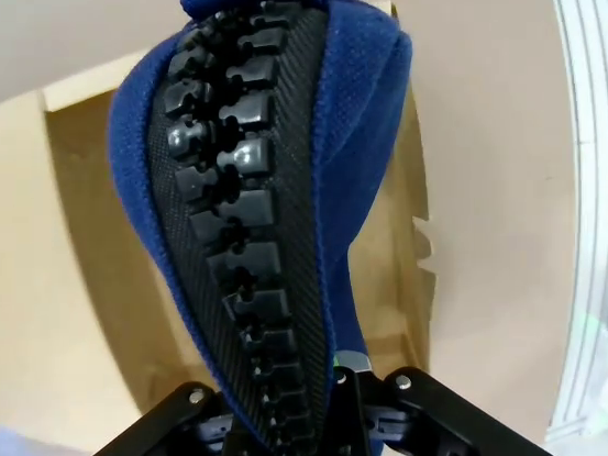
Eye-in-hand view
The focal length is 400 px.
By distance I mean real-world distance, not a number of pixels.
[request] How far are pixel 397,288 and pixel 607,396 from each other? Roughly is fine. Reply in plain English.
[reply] In the real scene, pixel 397,288 and pixel 607,396 are separated by 517 mm, point to point.
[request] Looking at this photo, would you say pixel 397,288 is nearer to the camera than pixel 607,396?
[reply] yep
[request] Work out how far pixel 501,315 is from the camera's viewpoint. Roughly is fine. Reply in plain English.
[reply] Pixel 501,315 lies at roughly 294 mm from the camera.
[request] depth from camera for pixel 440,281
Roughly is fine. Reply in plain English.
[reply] The depth of pixel 440,281 is 284 mm.
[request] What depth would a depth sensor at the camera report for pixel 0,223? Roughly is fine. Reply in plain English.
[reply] Measured from the camera, pixel 0,223 is 186 mm away.
